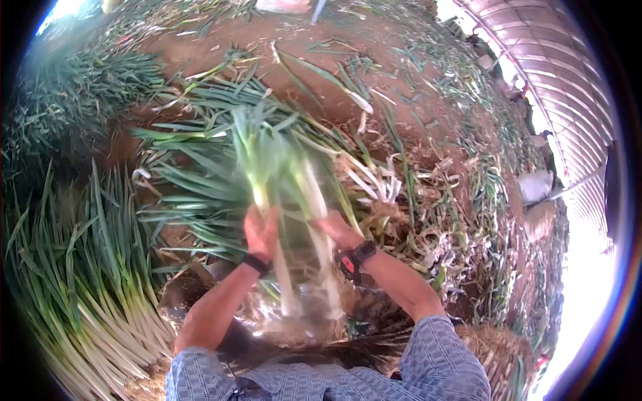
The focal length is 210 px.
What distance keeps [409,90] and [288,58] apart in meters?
0.954

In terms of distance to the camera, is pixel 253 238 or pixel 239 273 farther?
pixel 253 238

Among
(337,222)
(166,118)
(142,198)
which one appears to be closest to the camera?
(337,222)

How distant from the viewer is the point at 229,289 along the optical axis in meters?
0.317

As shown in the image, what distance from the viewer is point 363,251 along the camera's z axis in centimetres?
42.1

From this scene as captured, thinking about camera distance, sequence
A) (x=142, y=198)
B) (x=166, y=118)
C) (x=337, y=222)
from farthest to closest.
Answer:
(x=166, y=118) → (x=142, y=198) → (x=337, y=222)

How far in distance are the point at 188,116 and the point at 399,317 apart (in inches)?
47.27

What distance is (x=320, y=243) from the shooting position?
0.471 metres

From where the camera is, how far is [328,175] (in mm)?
828

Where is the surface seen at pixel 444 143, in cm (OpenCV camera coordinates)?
(101.3, -36.2, 124.6)

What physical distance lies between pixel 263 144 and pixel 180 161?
20.04 inches

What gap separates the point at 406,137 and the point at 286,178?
910mm

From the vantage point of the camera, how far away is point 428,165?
43.66 inches

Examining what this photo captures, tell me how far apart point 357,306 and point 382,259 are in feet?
1.180

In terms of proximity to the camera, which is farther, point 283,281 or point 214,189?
point 214,189

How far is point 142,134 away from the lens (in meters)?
0.756

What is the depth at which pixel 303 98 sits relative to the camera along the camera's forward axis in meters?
1.037

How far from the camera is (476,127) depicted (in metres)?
1.552

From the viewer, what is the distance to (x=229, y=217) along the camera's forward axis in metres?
0.748

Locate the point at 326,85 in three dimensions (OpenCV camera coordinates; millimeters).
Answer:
(116, -652, 1119)

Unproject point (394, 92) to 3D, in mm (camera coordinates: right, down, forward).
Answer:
(629, -730, 1269)

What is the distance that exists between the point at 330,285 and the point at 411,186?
0.800m

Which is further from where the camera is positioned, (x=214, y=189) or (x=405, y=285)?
(x=214, y=189)
